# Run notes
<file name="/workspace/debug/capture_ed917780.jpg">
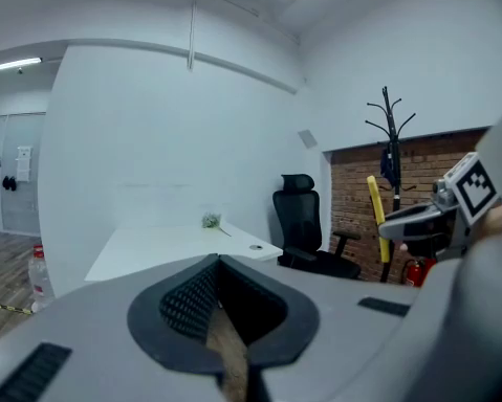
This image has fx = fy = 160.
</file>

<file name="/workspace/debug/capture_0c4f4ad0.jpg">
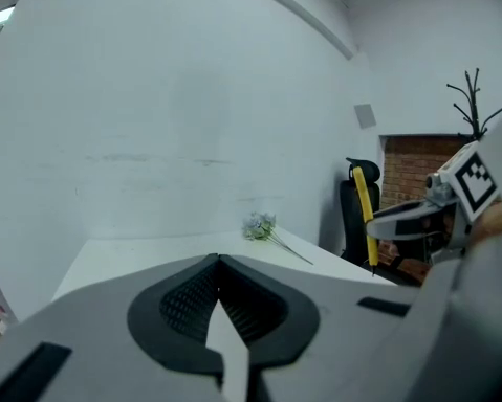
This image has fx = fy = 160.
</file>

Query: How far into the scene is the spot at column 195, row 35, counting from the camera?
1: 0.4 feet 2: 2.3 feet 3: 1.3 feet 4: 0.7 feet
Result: 3: 1.3 feet
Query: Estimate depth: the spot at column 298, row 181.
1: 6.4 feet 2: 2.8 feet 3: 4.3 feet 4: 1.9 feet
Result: 2: 2.8 feet
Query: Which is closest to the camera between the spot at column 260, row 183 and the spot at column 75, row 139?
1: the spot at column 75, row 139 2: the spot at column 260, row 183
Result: 1: the spot at column 75, row 139
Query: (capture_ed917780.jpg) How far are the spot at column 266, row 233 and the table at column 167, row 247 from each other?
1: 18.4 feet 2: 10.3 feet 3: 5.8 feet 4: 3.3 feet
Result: 4: 3.3 feet
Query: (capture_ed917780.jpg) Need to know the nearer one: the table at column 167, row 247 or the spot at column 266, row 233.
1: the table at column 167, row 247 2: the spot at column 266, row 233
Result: 1: the table at column 167, row 247
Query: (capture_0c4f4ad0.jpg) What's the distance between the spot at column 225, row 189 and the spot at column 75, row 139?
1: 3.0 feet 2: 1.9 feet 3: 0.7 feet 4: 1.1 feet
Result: 2: 1.9 feet
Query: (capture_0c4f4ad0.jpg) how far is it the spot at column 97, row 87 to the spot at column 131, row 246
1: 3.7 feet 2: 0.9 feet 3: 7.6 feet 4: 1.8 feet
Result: 4: 1.8 feet
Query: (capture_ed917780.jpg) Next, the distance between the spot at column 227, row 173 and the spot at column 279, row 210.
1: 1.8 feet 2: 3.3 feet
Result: 1: 1.8 feet
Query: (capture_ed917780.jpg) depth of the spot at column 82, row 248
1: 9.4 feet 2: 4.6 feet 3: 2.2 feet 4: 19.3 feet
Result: 3: 2.2 feet
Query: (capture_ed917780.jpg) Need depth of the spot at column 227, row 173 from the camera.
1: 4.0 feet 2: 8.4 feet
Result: 1: 4.0 feet
